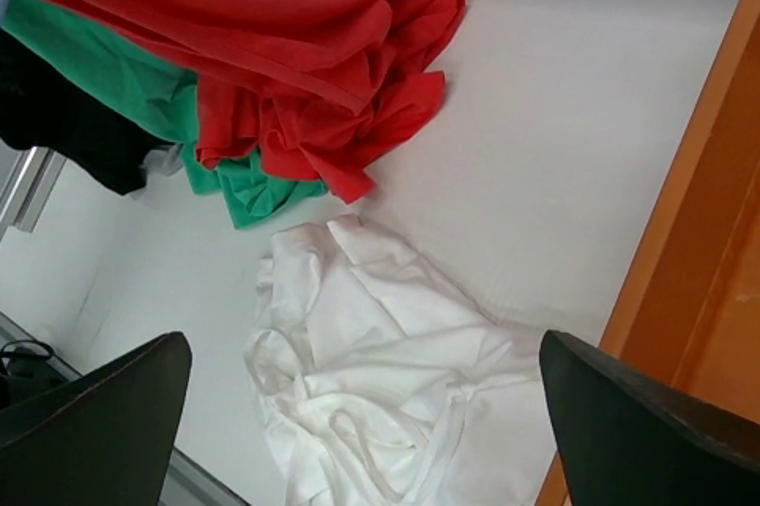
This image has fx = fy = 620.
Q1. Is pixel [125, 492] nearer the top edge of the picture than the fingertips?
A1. no

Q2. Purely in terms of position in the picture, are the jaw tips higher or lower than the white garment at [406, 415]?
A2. higher

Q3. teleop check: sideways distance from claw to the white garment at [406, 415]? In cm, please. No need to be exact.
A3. 3 cm to the right

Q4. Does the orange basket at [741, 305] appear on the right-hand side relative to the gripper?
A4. yes

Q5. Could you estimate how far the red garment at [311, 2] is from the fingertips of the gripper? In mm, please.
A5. 316 mm

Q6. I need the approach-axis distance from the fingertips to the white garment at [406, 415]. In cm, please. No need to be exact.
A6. 11 cm

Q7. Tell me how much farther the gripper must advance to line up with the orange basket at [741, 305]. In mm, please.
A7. 116 mm

